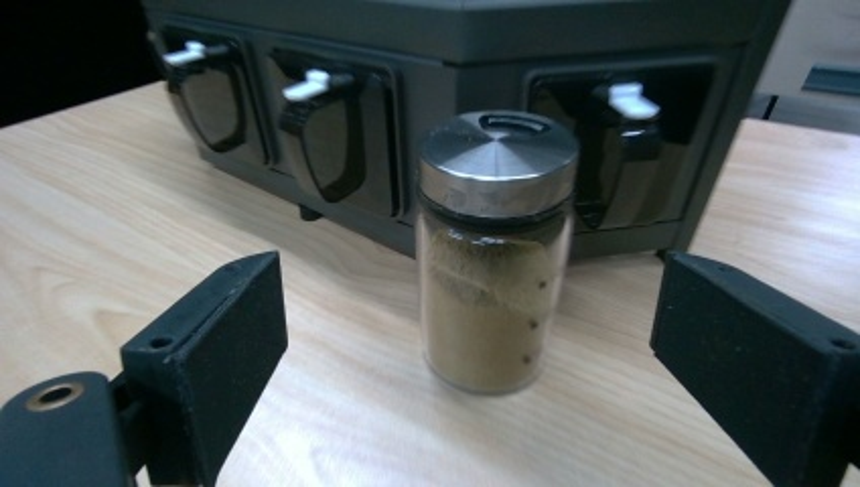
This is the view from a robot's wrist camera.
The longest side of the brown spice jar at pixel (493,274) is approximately 0.105 metres.
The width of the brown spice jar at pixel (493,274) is 0.051 metres.
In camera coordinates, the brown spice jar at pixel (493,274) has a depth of 0.140 metres.
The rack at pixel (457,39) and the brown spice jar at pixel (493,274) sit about 0.082 metres from each other.
